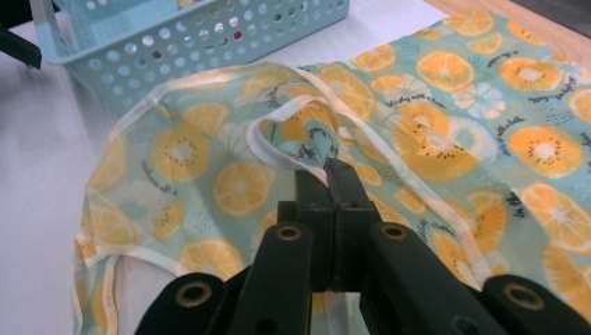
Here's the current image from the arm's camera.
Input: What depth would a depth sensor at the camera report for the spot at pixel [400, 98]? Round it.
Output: approx. 27 centimeters
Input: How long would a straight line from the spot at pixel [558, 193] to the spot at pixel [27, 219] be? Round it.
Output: approx. 41 centimeters
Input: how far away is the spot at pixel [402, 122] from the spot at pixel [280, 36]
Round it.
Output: approx. 16 centimeters
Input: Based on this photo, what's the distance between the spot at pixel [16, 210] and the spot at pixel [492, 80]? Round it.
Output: approx. 43 centimeters
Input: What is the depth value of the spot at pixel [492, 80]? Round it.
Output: approx. 27 centimeters
